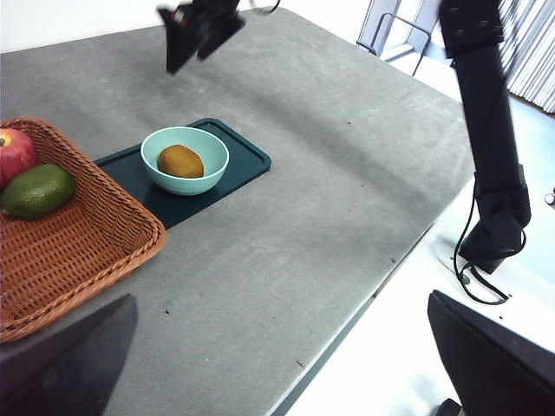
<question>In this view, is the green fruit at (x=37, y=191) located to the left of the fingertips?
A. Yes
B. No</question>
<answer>A. Yes</answer>
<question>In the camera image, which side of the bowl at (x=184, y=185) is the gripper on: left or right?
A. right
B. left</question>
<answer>A. right</answer>
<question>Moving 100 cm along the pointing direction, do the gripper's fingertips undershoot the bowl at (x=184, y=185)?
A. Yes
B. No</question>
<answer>B. No</answer>
